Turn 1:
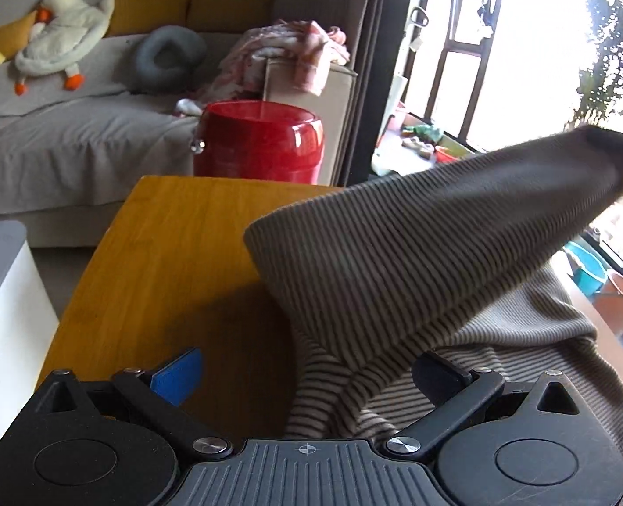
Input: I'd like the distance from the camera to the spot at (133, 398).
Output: It's about 7.4 cm away.
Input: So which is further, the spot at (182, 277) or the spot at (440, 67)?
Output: The spot at (440, 67), by depth.
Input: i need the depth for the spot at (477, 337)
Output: Estimated at 18.1 cm.
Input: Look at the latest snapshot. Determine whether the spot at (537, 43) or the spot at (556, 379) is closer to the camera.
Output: The spot at (556, 379), I think.
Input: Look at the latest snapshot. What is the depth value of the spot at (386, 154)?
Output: Somewhere near 248.6 cm.
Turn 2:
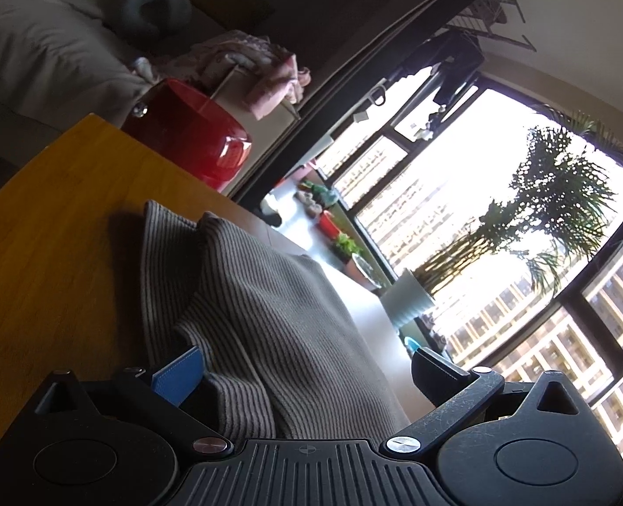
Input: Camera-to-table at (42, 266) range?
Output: 13.6 cm from the camera.
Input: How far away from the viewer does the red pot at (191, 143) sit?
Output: Looks like 51.4 cm.
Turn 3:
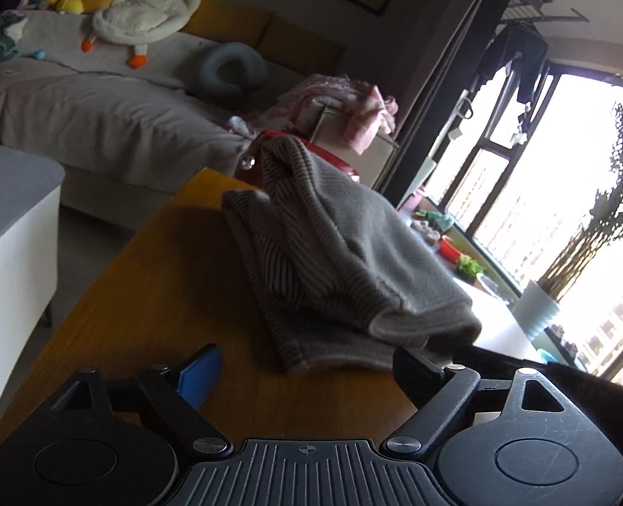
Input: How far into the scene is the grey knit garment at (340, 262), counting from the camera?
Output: 18.8 cm, roughly.
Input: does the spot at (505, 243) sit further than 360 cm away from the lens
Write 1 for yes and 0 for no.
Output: 0
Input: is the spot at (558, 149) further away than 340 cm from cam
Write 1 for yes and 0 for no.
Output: 0
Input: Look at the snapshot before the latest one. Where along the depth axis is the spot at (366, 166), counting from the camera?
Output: That's 350.9 cm.
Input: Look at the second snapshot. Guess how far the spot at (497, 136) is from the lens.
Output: It's 246.9 cm away.
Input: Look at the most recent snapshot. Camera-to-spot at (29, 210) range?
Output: The depth is 33.5 cm.
